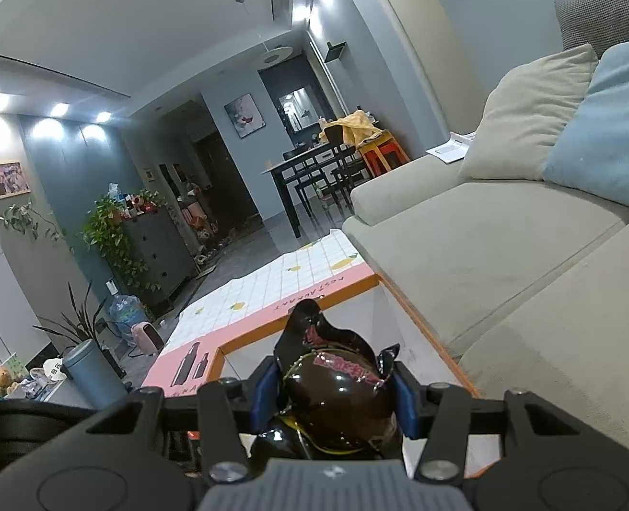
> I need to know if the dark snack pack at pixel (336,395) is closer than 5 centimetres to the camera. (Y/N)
N.
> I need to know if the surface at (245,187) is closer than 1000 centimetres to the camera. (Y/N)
Y.
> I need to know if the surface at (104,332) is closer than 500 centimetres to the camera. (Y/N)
Y.
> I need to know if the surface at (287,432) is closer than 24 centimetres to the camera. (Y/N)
Y.
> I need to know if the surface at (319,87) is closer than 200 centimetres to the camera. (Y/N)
N.
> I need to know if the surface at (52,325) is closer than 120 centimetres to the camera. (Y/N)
N.
